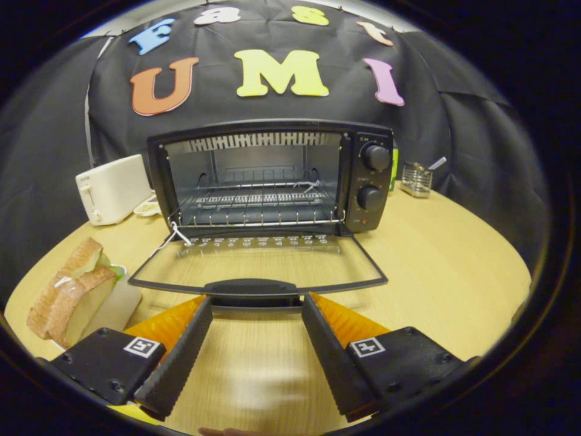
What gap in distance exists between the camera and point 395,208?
0.41 m

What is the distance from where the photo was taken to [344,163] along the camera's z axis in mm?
242

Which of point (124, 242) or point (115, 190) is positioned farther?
point (115, 190)

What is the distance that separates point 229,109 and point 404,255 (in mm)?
689

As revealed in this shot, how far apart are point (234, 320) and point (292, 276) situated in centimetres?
8.8

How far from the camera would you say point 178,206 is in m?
0.26

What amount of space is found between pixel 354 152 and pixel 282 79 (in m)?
0.58

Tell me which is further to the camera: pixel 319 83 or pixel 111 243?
pixel 319 83

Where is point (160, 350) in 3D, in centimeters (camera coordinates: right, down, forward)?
(-5.3, 6.6, 5.2)

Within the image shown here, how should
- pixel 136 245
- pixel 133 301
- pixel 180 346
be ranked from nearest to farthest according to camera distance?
pixel 180 346 < pixel 133 301 < pixel 136 245

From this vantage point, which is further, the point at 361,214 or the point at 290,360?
the point at 361,214

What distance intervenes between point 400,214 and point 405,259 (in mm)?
181

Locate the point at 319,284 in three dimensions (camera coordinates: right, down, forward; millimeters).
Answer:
(34, 81, 202)

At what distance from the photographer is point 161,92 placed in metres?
0.48

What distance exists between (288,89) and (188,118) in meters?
0.38

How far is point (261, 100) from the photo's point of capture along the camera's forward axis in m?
0.57

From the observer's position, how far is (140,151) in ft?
1.83

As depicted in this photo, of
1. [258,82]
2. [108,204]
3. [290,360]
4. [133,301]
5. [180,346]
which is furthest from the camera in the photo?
[258,82]

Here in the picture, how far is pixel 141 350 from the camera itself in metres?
0.04

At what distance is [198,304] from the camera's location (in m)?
0.12

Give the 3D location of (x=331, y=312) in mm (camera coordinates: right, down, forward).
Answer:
(29, 68, 112)

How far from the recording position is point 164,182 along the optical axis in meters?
0.23

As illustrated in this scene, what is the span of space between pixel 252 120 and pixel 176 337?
24.1 centimetres
